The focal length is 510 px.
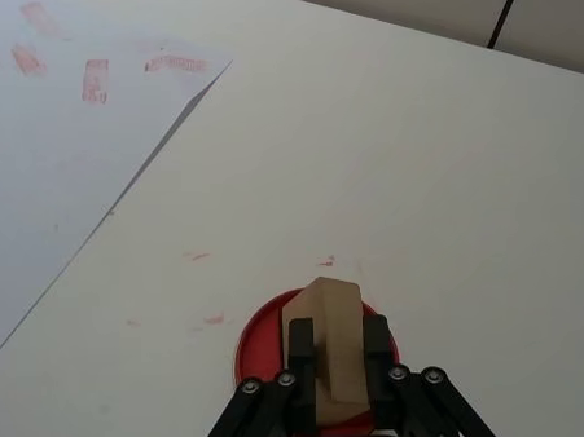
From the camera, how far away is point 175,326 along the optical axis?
234 mm

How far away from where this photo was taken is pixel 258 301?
0.24 meters

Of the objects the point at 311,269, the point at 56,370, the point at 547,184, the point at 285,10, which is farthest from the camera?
the point at 285,10

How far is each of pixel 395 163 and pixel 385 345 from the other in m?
0.16

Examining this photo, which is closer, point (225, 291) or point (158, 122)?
point (225, 291)

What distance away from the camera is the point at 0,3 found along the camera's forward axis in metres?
0.33

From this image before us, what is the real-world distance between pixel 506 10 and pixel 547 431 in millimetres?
294

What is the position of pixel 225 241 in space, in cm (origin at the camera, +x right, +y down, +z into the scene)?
(-3.3, 1.1, 25.9)

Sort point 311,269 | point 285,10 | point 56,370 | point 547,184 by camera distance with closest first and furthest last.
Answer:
point 56,370
point 311,269
point 547,184
point 285,10

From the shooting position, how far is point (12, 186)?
0.864ft

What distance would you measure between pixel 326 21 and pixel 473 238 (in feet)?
0.64

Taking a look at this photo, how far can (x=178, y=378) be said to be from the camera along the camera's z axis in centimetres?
22.3

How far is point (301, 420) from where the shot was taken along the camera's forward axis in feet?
0.48

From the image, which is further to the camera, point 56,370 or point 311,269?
point 311,269

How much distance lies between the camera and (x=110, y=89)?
0.30m

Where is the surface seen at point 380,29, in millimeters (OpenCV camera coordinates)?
(64, -139, 363)

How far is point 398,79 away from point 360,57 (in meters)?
0.03

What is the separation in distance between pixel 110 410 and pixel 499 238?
0.677 ft

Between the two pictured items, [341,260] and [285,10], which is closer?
[341,260]

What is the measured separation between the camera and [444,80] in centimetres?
33.6

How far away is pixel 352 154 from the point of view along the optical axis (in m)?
0.30

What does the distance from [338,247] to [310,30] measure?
0.18 m

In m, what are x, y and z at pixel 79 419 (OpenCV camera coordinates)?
(-0.085, 0.081, 0.212)
